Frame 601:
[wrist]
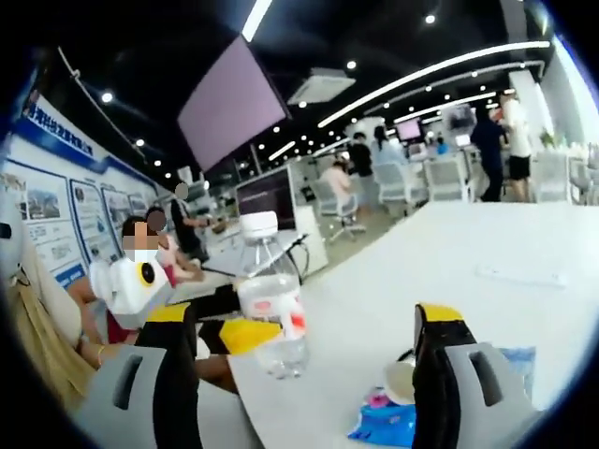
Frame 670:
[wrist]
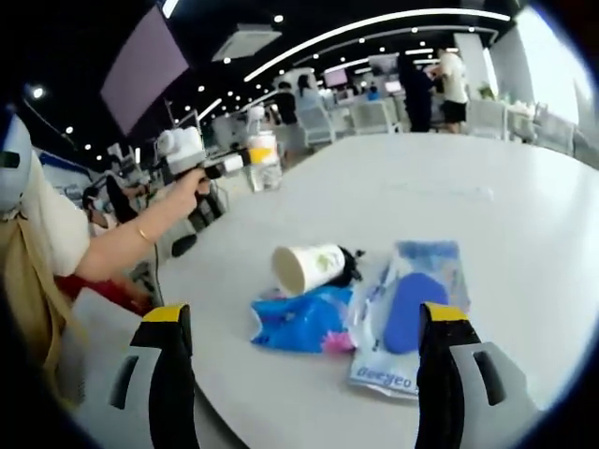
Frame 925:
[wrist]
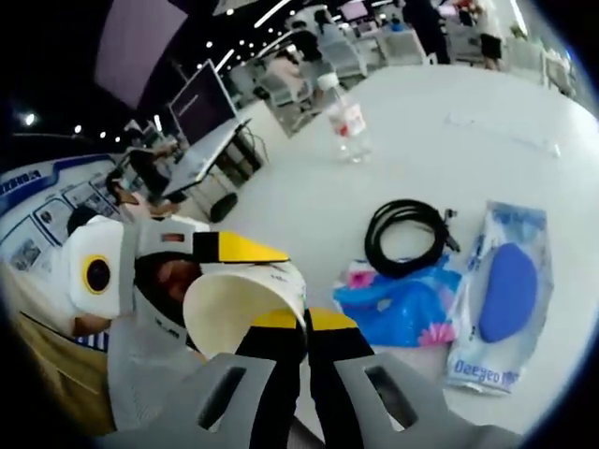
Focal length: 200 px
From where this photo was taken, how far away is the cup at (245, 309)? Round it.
0.1 meters

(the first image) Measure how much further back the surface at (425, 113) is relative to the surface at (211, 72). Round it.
3.5 meters

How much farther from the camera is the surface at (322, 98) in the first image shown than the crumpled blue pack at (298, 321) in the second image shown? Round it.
2.8 meters

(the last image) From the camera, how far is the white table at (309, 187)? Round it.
0.4 meters

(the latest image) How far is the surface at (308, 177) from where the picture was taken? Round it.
0.4 meters

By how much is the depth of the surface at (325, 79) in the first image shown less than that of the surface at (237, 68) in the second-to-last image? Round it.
0.9 meters

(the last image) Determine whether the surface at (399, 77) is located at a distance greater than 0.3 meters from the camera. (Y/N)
Y

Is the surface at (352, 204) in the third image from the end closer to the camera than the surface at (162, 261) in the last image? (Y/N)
N

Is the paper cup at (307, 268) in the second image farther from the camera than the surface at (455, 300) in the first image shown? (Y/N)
N

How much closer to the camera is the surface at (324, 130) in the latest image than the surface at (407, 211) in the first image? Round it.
2.0 meters

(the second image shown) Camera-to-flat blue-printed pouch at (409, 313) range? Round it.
0.2 meters

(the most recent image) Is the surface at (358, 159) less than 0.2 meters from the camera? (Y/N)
N

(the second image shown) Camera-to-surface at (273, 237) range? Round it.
0.4 meters

